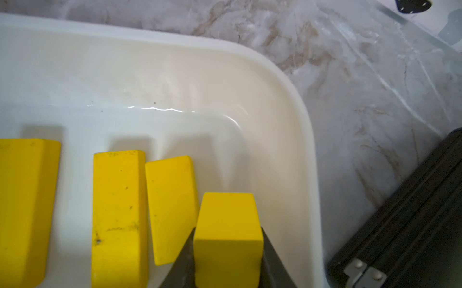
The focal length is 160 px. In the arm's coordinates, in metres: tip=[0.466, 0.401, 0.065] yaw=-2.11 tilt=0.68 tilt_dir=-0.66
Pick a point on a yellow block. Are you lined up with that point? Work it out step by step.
Yellow block: at (41, 150)
Spot straight below the gripper: (228, 235)
Error right in the image ≈ -0.120 m
Error up in the image ≈ 0.046 m
Image right, in the arm's axes = (cos(yaw), sin(yaw)) = (cos(-2.11), sin(-2.11)) = (-0.513, -0.858)
Image up, in the arm's axes = (-sin(yaw), cos(yaw)) = (0.858, -0.513)
Move = error right * image right + error up * image up = -0.120 * (-0.513, -0.858) + 0.046 * (0.858, -0.513) = (0.101, 0.079) m
Target = tip + move = (0.466, 0.401) + (0.101, 0.079) = (0.567, 0.480) m
Length of the move = sqrt(0.101^2 + 0.079^2) = 0.128 m
Lined up (within 0.02 m)? 0.128 >= 0.02, so no
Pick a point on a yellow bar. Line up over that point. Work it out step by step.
Yellow bar: at (172, 192)
Spot straight below the gripper: (228, 235)
Error right in the image ≈ -0.034 m
Error up in the image ≈ 0.023 m
Image right, in the arm's axes = (cos(yaw), sin(yaw)) = (cos(-2.11), sin(-2.11)) = (-0.513, -0.858)
Image up, in the arm's axes = (-sin(yaw), cos(yaw)) = (0.858, -0.513)
Move = error right * image right + error up * image up = -0.034 * (-0.513, -0.858) + 0.023 * (0.858, -0.513) = (0.037, 0.017) m
Target = tip + move = (0.466, 0.401) + (0.037, 0.017) = (0.503, 0.418) m
Length of the move = sqrt(0.037^2 + 0.017^2) = 0.041 m
Lined up before the move (within 0.02 m)? 0.041 >= 0.02, so no
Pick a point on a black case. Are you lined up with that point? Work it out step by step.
Black case: at (405, 249)
Spot straight below the gripper: (228, 235)
Error right in the image ≈ 0.119 m
Error up in the image ≈ -0.012 m
Image right, in the arm's axes = (cos(yaw), sin(yaw)) = (cos(-2.11), sin(-2.11)) = (-0.513, -0.858)
Image up, in the arm's axes = (-sin(yaw), cos(yaw)) = (0.858, -0.513)
Move = error right * image right + error up * image up = 0.119 * (-0.513, -0.858) + (-0.012) * (0.858, -0.513) = (-0.071, -0.096) m
Target = tip + move = (0.466, 0.401) + (-0.071, -0.096) = (0.395, 0.305) m
Length of the move = sqrt((-0.071)^2 + (-0.096)^2) = 0.119 m
Lined up (within 0.02 m)? 0.119 >= 0.02, so no
